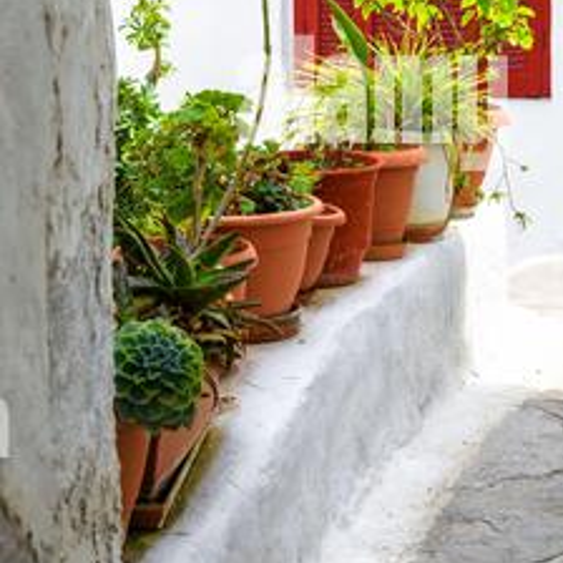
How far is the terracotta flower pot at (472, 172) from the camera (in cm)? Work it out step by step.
Opposite edges: (481, 139), (464, 216)
Real size ≈ 28.1 cm
Size in the image = sqrt((481 - 464)^2 + (216 - 139)^2) = 79 px
Focal length ≈ 1860 px
Distance = focal length * real size / size in the image = 1860 * 28.1 / 79 = 661.6 cm
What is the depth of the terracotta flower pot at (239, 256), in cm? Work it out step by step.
Opposite edges: (247, 240), (228, 297)
Real size ≈ 14.1 cm
Size in the image = sqrt((247 - 228)^2 + (297 - 240)^2) = 60 px
Distance = focal length * real size / size in the image = 1860 * 14.1 / 60 = 437.1 cm
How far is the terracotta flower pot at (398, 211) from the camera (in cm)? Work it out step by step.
Opposite edges: (398, 147), (393, 259)
Real size ≈ 34.5 cm
Size in the image = sqrt((398 - 393)^2 + (259 - 147)^2) = 112 px
Distance = focal length * real size / size in the image = 1860 * 34.5 / 112 = 572.9 cm
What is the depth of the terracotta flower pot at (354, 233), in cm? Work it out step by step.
Opposite edges: (347, 151), (334, 288)
Real size ≈ 39.3 cm
Size in the image = sqrt((347 - 334)^2 + (288 - 151)^2) = 138 px
Distance = focal length * real size / size in the image = 1860 * 39.3 / 138 = 529.7 cm
